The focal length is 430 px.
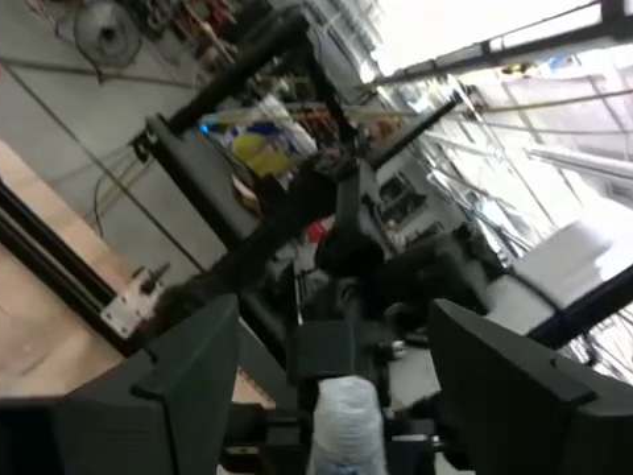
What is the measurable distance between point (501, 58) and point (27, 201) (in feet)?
9.549

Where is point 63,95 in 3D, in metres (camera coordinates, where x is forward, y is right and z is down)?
(2.829, -1.719, -0.964)

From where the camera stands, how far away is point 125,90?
12.629ft

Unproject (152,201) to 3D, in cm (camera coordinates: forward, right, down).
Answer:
(291.4, -113.8, -25.0)

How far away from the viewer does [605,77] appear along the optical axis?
9.873ft

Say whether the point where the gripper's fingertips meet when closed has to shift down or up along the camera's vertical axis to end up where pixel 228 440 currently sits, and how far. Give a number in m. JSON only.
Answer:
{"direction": "down", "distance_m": 0.105}

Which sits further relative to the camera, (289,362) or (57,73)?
(57,73)

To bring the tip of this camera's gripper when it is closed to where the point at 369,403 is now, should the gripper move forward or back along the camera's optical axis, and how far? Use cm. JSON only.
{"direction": "forward", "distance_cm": 10.3}

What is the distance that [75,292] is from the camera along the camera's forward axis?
0.591 metres

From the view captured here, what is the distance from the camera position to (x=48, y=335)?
20.58 inches

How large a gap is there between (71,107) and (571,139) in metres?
4.201

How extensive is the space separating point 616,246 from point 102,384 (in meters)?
4.299

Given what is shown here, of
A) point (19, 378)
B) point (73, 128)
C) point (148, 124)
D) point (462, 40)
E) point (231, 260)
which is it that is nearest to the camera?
point (19, 378)

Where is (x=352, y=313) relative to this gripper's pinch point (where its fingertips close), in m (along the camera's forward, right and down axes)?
(0.205, 0.020, 0.036)

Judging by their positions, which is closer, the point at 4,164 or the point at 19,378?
the point at 19,378

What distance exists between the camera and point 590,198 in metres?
4.037

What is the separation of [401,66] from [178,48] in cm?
245.3

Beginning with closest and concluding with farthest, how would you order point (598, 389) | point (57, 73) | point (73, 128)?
point (598, 389), point (73, 128), point (57, 73)

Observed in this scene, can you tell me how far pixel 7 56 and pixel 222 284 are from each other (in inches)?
113.78

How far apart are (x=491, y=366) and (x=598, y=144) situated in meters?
4.393

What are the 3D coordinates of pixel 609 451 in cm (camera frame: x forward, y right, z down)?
(5.4, 3.6, 2.7)

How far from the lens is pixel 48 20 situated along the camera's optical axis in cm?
333.8

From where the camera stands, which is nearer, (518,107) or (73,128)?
(73,128)

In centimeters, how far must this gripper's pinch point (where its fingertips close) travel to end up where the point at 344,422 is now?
11.6

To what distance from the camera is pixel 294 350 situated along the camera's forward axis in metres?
0.241

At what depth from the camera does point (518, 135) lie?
169.15 inches

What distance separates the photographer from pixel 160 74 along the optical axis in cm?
481.5
